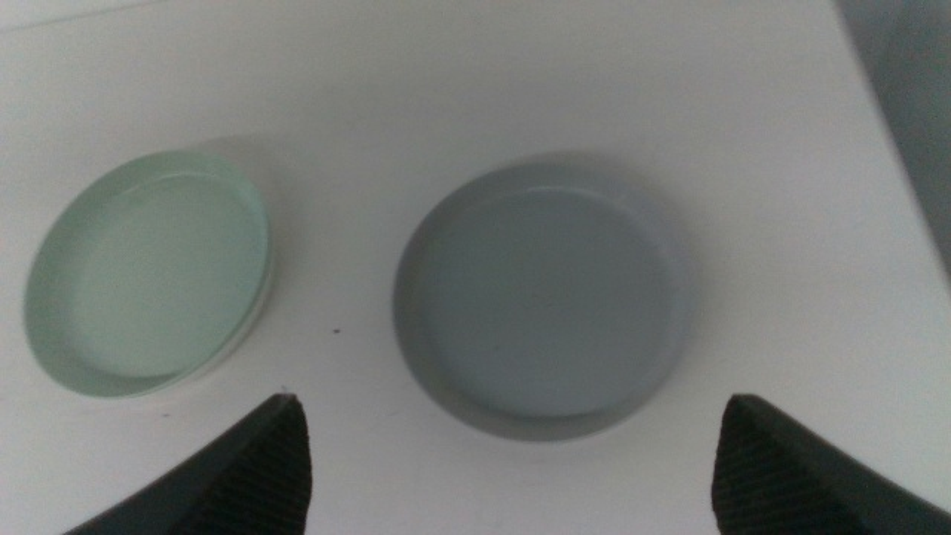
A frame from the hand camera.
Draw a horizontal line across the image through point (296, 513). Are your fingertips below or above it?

Above.

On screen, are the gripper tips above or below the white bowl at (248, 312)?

Below.

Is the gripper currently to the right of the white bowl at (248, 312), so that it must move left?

yep

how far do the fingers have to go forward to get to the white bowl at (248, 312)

12.1 in forward.

